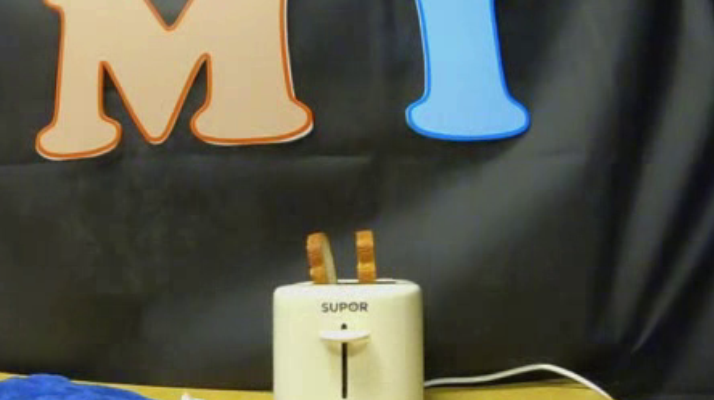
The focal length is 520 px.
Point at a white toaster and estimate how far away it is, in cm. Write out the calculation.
Position in the image: (348, 323)
Opposite edges: (274, 370), (422, 370)
Size in the image = 422 - 274 = 148 px
True size ~ 12.5 cm
Depth = focal length * true size / size in the image = 520 * 12.5 / 148 = 43.9 cm
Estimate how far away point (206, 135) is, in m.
0.651
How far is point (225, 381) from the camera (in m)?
0.707
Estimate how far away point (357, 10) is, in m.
0.634
